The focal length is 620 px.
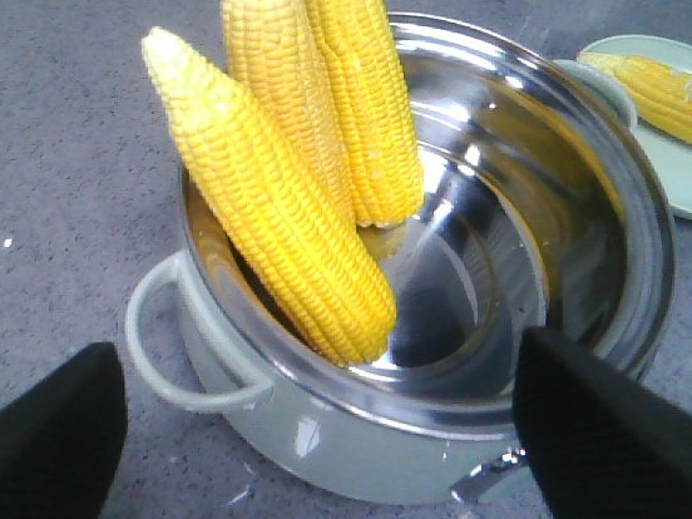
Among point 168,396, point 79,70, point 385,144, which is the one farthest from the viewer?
point 79,70

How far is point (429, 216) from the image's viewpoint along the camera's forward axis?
409 millimetres

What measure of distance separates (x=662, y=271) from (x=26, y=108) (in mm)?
426

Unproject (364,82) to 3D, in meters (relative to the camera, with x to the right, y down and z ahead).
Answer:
(0.009, -0.091, 0.313)

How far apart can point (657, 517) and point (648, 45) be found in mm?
590

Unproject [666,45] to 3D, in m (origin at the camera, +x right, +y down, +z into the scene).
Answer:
(0.293, -0.197, 0.576)

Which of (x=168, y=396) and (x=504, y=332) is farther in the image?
(x=504, y=332)

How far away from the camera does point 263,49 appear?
0.268 metres

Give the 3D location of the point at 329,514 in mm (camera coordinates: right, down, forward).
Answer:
(-9, 135, 342)

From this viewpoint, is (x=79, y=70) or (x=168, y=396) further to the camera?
(x=79, y=70)

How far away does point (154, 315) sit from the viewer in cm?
38.3

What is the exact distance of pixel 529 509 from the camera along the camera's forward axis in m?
0.363

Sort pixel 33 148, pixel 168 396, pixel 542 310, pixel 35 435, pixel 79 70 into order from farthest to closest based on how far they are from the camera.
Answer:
pixel 79 70 → pixel 33 148 → pixel 542 310 → pixel 168 396 → pixel 35 435

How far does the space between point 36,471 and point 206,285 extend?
0.548 feet

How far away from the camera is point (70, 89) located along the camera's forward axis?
46.3 centimetres

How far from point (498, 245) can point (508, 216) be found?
0.019 metres

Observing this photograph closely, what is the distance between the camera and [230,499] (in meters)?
0.337

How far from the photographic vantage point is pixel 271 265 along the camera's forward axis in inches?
10.85

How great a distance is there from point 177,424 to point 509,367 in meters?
0.186

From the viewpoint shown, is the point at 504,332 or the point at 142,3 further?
the point at 142,3

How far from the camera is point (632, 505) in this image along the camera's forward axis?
0.087 metres

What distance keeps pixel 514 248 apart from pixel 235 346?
0.663 feet

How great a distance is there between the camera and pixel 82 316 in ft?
1.222
